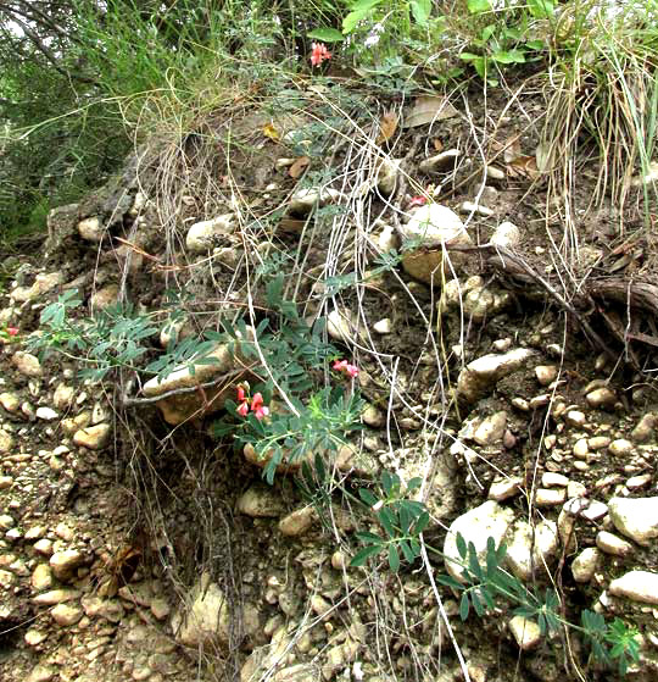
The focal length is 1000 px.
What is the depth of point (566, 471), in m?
1.120
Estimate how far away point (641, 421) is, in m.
1.113
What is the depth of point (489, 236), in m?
1.305
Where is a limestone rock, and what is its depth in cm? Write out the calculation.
Location: (194, 380)
Edges: (159, 406), (235, 366)
Apparent span = sqrt((235 - 159)^2 + (406 - 366)^2) = 86 px
True span: about 11.2 cm
Distance = focal length * true span / apparent span = 1000 * 11.2 / 86 = 130.2 cm
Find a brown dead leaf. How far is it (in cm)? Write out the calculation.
Location: (429, 111)
Edges: (405, 118), (451, 105)
Apparent span = sqrt((451 - 405)^2 + (118 - 105)^2) = 48 px
True span: about 7.0 cm
Distance = focal length * true span / apparent span = 1000 * 7.0 / 48 = 145.8 cm
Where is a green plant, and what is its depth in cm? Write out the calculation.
Location: (483, 575)
Edges: (361, 497), (636, 660)
Apparent span = sqrt((636 - 361)^2 + (660 - 497)^2) = 320 px
True span: about 33.7 cm
Distance = focal length * true span / apparent span = 1000 * 33.7 / 320 = 105.3 cm
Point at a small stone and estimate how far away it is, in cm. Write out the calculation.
Location: (260, 503)
Edges: (238, 499), (283, 506)
Apparent span = sqrt((283 - 238)^2 + (506 - 499)^2) = 46 px
True span: about 5.9 cm
Distance = focal length * true span / apparent span = 1000 * 5.9 / 46 = 128.3 cm
